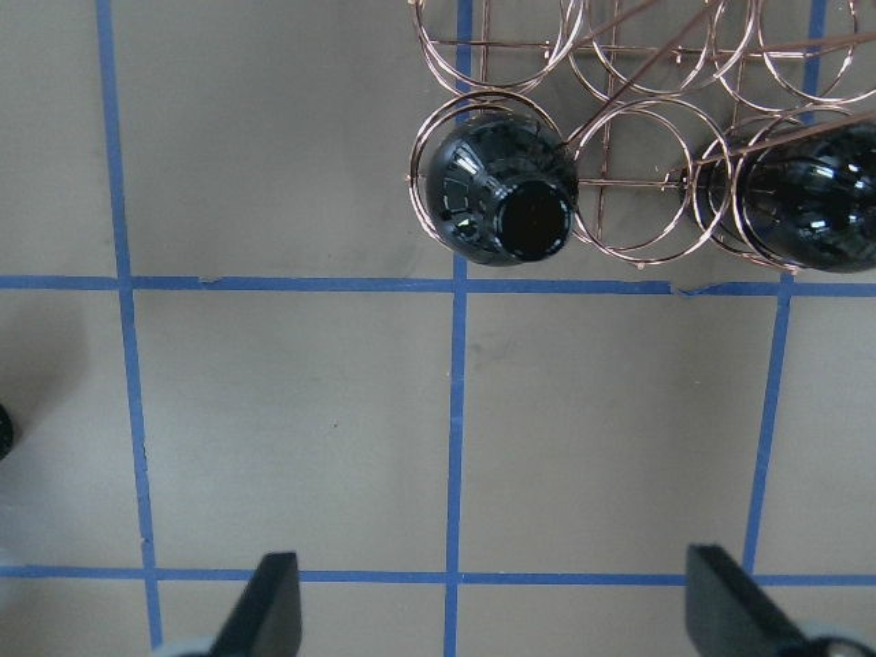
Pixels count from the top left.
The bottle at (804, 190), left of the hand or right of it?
The bottle at (804, 190)? right.

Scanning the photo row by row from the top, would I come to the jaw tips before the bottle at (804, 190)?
No.

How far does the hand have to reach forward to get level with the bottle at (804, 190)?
Roughly 14.1 centimetres.

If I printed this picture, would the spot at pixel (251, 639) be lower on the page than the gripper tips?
Yes.

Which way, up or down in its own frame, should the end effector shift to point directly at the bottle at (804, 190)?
It's up in the gripper's frame.

